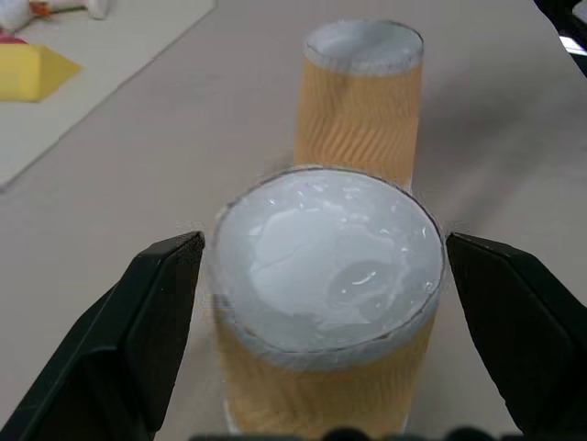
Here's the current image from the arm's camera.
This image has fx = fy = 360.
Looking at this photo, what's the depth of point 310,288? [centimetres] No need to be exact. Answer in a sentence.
The depth of point 310,288 is 7cm.
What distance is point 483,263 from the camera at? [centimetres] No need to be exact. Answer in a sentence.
Looking through the camera, point 483,263 is about 8cm away.
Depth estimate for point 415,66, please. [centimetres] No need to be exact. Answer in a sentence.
The distance from the camera to point 415,66 is 15cm.
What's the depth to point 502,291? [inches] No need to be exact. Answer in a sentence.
Relative to the camera, point 502,291 sits at a depth of 3in.
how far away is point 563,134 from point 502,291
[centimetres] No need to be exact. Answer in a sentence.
A straight line from point 502,291 to point 563,134 would be 24cm long.
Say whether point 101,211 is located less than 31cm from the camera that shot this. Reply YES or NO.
YES
